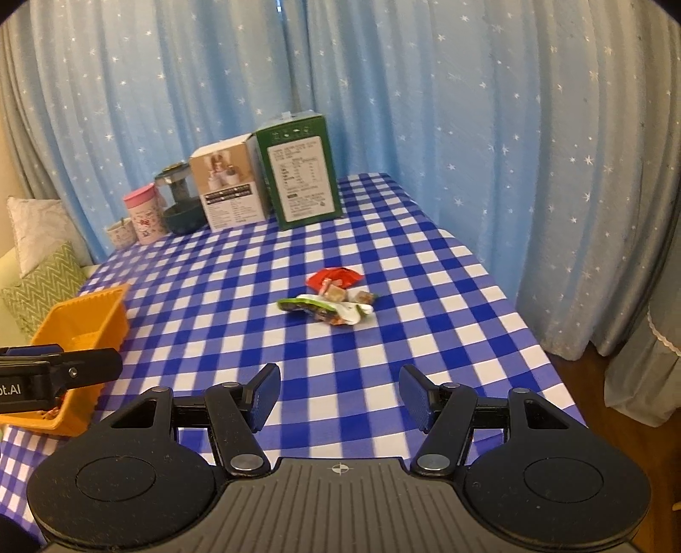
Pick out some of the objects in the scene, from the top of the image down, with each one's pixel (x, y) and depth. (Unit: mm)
- green box: [294, 151], 514 mm
- white and brown box: [231, 188], 617 mm
- pink canister: [144, 205], 665 mm
- white patterned cup: [122, 235], 697 mm
- red wrapper: [344, 277], 426 mm
- small beige cube: [331, 292], 397 mm
- orange plastic bin: [98, 319], 432 mm

